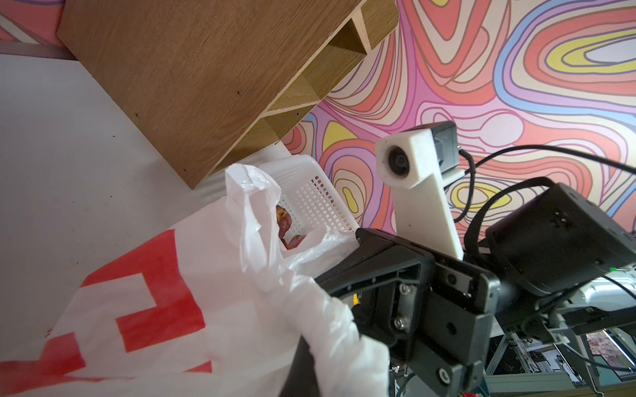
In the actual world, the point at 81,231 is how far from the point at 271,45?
10.7 in

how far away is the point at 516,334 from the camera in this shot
8.2 in

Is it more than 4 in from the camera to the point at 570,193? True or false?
true

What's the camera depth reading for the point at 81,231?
9.0 in

